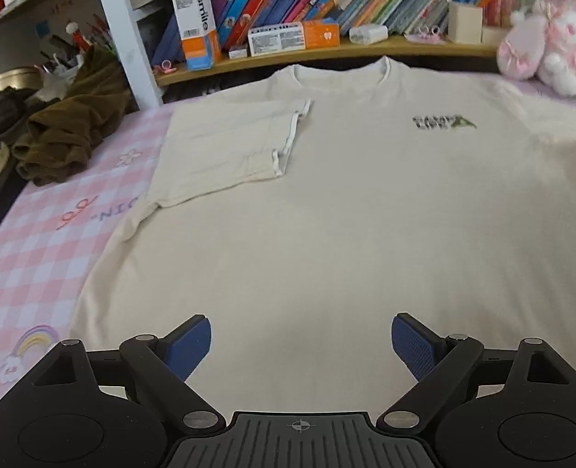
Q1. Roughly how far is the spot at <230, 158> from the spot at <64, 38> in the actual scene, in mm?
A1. 691 millimeters.

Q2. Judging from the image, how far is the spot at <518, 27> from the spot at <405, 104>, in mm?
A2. 300 millimeters.

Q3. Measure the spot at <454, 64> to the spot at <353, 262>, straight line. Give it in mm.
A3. 470 millimeters.

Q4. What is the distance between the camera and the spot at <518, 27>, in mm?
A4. 403 millimeters.

